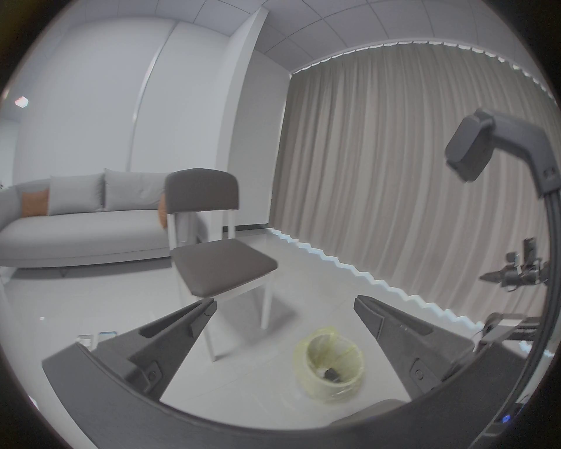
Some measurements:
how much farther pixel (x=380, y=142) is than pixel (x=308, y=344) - 83 cm
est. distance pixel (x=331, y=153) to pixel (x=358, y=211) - 79 cm
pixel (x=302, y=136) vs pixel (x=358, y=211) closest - Pixel (x=358, y=211)
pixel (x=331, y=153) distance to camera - 169 cm
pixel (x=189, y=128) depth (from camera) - 138 cm
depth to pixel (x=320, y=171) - 186 cm
